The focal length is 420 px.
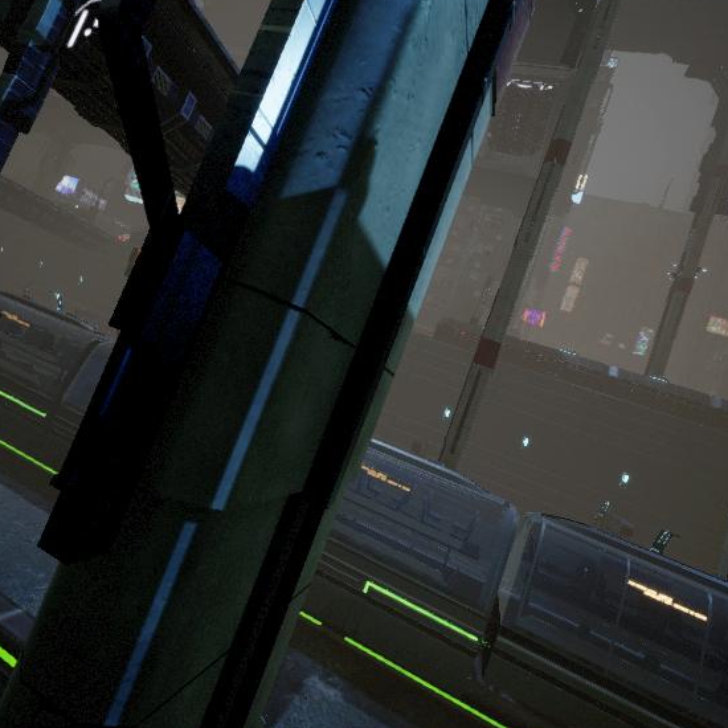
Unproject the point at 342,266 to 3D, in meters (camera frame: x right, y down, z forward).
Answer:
(-0.10, -0.46, 2.00)

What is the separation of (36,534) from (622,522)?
2600 cm

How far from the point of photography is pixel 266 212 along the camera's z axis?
5.83 ft

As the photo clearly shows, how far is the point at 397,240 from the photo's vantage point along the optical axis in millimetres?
2653

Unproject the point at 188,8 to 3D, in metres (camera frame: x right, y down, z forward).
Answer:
(-3.35, -6.82, 8.20)

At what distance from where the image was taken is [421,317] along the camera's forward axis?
4303cm

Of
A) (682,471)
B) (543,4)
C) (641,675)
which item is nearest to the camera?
(641,675)

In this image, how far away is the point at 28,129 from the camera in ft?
22.9

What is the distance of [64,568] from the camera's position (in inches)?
72.7

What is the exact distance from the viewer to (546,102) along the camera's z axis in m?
26.4

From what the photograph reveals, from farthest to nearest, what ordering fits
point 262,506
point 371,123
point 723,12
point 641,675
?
1. point 723,12
2. point 641,675
3. point 262,506
4. point 371,123

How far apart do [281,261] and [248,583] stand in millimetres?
1725

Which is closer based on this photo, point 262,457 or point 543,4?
point 262,457

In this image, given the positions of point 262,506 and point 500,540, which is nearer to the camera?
point 262,506

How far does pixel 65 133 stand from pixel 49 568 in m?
57.9

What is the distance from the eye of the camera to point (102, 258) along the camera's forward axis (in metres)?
40.7

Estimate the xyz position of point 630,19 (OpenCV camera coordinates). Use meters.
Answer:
(20.89, -26.96, 32.51)

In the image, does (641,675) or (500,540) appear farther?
(500,540)

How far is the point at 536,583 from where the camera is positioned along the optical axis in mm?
11034

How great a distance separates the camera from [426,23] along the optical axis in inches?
78.3

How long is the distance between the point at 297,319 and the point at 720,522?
32.4m

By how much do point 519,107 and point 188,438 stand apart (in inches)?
1267

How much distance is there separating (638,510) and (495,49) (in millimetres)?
29790
